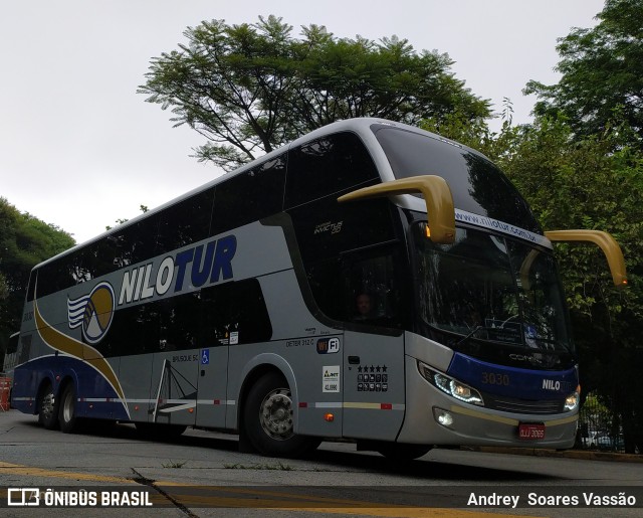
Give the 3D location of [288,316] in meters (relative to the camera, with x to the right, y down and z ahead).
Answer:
(-0.41, 0.71, 9.98)

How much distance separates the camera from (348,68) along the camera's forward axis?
23812 mm

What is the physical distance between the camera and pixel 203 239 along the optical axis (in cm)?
1234

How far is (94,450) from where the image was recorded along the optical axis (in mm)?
10805

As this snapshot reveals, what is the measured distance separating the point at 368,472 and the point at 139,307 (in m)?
6.80

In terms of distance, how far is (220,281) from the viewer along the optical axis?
1160 centimetres

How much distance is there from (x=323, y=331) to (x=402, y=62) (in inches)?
666

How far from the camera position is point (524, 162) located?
1595cm

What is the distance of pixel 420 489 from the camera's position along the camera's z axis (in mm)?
7129

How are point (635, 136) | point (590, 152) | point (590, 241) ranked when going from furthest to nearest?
point (635, 136) > point (590, 152) > point (590, 241)

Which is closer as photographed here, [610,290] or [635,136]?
[610,290]

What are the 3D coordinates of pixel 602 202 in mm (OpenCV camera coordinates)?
(5220, -1046, 14953)

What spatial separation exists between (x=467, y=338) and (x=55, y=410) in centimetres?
1172

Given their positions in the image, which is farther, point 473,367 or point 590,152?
point 590,152

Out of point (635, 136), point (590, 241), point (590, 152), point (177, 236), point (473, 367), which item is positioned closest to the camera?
point (473, 367)

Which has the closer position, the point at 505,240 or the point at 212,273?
the point at 505,240

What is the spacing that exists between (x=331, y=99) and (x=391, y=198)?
55.8 feet

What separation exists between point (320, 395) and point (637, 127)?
21.0 meters

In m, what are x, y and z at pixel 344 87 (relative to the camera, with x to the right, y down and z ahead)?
(0.68, -5.16, 24.16)

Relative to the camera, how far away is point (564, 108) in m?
26.4

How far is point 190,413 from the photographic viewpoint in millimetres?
11938

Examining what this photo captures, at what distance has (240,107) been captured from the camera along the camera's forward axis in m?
26.0

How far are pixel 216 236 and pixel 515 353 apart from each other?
514 centimetres
